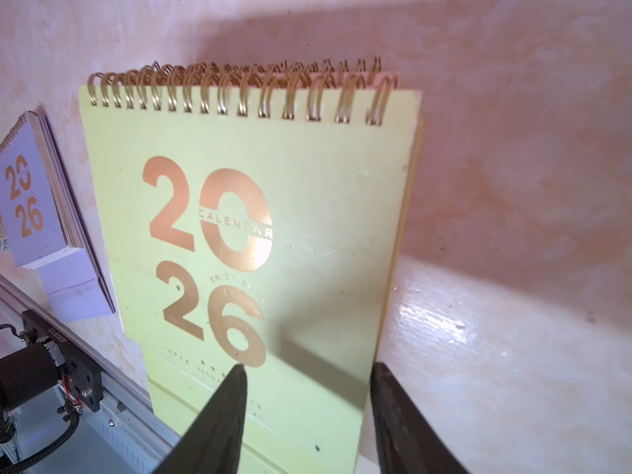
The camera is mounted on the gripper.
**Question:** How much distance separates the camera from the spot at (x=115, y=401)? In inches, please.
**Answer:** It's about 13.2 inches away.

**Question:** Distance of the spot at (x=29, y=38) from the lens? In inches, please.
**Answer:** The depth is 9.8 inches.

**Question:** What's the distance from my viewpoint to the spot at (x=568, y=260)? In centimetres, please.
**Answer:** The camera is 11.5 centimetres from the spot at (x=568, y=260).

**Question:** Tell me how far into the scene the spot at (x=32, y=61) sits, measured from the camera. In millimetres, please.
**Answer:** Roughly 255 millimetres from the viewpoint.

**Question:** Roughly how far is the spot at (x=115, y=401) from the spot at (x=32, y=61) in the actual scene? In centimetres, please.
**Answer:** About 37.5 centimetres.

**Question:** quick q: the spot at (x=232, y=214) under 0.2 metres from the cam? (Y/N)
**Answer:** Y

